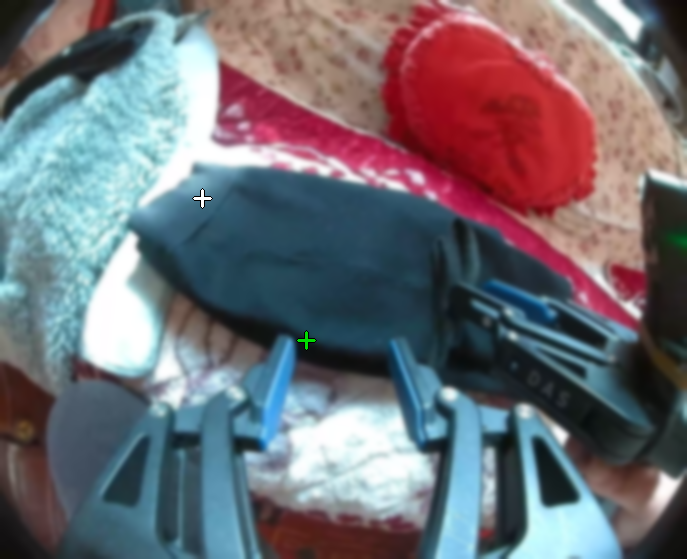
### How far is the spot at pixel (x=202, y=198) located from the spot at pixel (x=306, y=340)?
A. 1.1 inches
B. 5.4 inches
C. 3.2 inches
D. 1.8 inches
B

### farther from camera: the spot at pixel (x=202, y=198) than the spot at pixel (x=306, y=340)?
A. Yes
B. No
A

